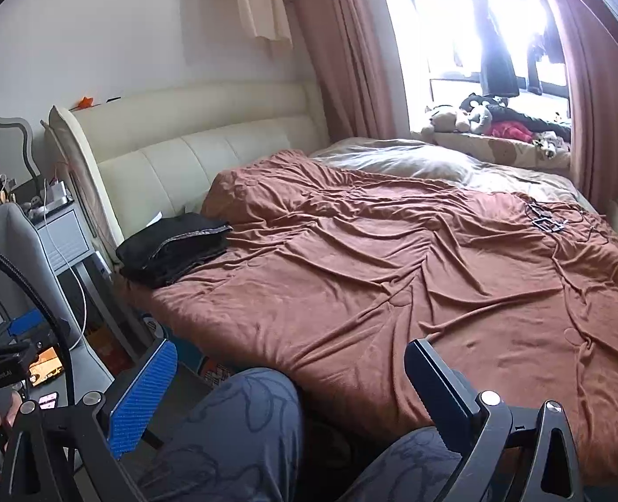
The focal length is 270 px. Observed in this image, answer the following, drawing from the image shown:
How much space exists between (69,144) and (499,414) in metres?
1.126

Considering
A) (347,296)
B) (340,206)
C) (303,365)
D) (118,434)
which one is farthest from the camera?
(340,206)

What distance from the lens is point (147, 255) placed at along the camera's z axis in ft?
1.806

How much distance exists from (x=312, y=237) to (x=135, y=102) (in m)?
0.970

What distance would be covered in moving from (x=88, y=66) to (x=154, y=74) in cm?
34.4

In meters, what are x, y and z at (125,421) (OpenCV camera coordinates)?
(-0.064, 0.060, 0.068)

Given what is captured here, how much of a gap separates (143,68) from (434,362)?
4.633 feet

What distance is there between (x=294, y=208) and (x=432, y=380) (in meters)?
0.726

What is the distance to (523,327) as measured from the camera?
27.3 cm

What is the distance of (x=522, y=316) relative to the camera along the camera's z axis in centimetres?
28.9

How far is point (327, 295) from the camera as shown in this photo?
0.414 metres

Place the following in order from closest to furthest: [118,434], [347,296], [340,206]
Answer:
[118,434] < [347,296] < [340,206]

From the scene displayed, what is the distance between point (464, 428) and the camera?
62mm

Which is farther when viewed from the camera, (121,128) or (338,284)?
(121,128)

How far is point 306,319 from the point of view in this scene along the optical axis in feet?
1.187

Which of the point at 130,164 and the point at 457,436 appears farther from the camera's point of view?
the point at 130,164

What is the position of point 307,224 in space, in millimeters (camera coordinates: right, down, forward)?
(-4, -67, 702)

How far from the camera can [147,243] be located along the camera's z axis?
1.863ft

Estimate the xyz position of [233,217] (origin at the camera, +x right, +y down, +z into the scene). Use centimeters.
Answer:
(-21.7, -9.8, 79.1)

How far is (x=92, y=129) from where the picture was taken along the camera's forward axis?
73.5cm

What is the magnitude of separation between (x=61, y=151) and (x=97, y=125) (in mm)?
179

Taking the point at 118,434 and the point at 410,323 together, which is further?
the point at 410,323

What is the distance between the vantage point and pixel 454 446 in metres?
0.065
